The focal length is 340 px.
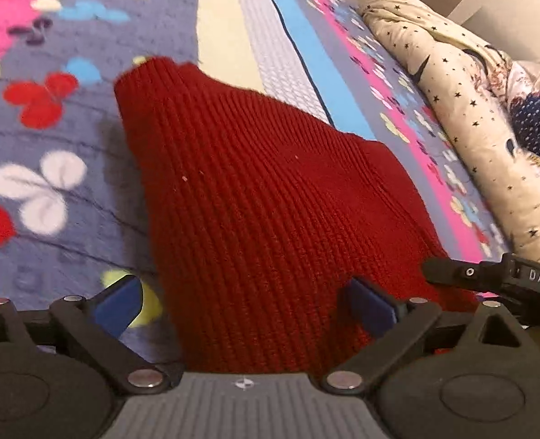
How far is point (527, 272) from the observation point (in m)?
0.174

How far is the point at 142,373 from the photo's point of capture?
0.063m

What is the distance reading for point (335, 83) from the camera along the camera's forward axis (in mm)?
553

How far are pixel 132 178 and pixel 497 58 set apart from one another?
1504 millimetres

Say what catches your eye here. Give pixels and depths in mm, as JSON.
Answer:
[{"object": "dark red ribbed knit garment", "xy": [257, 190], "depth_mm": 159}, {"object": "bedspread", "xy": [30, 122], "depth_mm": 199}]

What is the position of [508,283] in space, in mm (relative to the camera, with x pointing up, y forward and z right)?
(-43, 176, 154)

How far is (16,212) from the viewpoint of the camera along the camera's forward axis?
165 millimetres

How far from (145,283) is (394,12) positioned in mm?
1346

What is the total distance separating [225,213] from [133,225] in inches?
3.57

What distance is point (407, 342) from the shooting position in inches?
3.03

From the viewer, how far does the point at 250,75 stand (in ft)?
1.336

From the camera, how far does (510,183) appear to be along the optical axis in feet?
2.235

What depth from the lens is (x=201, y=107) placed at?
185 mm

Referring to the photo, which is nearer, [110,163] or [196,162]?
[196,162]

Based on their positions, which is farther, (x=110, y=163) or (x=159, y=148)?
(x=110, y=163)

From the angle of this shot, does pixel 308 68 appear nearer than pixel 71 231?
No

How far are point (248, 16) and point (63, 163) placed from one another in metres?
0.481

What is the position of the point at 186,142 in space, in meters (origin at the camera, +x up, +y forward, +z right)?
(0.040, 0.169, -0.043)
